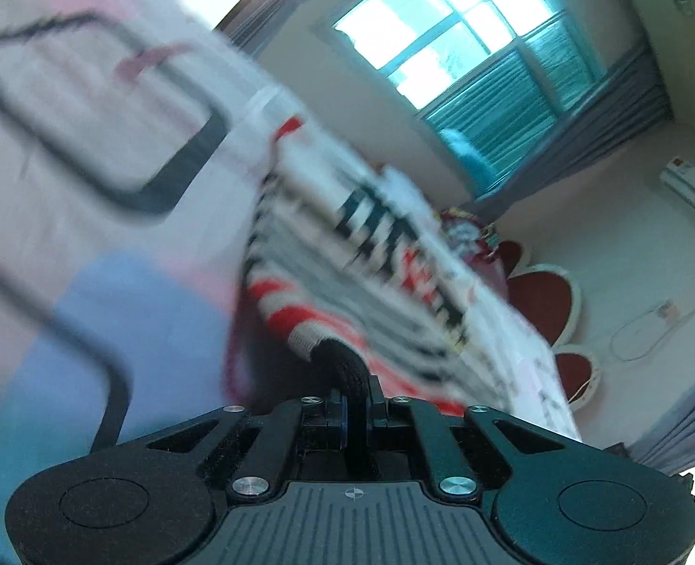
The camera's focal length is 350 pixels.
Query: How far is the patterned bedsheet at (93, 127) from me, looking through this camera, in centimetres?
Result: 16.8 cm from the camera.
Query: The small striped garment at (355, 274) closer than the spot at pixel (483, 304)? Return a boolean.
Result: true
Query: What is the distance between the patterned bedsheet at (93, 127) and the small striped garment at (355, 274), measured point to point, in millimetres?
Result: ~262 mm
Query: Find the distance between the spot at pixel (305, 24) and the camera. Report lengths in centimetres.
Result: The depth is 155.8 cm.
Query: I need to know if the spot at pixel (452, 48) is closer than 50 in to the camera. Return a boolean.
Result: false
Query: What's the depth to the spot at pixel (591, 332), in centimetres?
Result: 169.3 cm from the camera.
